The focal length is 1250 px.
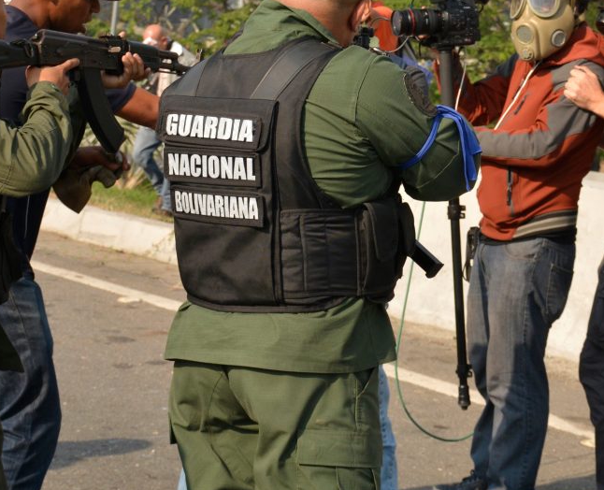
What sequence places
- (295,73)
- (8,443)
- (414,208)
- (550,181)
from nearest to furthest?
(295,73) → (8,443) → (550,181) → (414,208)

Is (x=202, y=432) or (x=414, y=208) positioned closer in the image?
(x=202, y=432)

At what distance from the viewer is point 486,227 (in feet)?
15.4

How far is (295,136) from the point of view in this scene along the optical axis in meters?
2.92

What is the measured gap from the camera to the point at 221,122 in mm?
3000

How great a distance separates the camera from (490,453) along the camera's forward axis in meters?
4.66

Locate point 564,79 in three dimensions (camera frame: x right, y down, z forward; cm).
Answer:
(95, -60, 448)

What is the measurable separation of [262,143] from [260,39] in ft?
0.99

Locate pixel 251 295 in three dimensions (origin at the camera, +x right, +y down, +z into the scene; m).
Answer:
(-0.12, 0.12, 3.01)

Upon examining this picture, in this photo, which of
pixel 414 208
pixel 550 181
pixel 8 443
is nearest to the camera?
pixel 8 443

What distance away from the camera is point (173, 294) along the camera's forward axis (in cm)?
856

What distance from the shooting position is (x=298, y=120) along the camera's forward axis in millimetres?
2914

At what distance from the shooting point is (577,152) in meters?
4.53

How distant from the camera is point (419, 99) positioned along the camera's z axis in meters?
2.92

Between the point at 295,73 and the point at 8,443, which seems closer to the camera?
the point at 295,73

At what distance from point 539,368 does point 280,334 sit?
1912mm

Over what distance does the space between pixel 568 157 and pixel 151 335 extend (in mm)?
3540

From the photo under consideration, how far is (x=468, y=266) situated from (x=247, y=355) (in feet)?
6.97

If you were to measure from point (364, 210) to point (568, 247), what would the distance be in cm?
181

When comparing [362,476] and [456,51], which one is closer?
[362,476]

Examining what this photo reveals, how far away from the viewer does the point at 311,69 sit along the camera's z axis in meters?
2.93

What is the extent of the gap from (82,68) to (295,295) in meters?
1.07

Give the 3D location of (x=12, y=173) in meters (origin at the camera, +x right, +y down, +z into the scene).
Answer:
(-0.73, -0.18, 3.13)
